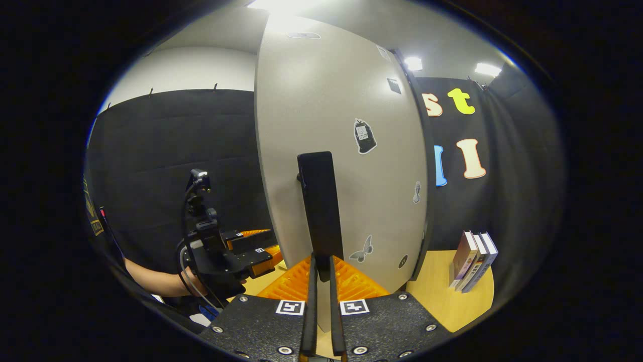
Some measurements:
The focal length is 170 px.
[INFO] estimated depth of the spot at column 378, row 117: 15.9cm
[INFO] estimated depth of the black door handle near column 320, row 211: 10.9cm
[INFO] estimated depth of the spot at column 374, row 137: 15.9cm
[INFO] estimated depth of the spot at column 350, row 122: 14.4cm
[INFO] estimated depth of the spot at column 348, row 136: 14.3cm
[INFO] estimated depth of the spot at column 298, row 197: 12.0cm
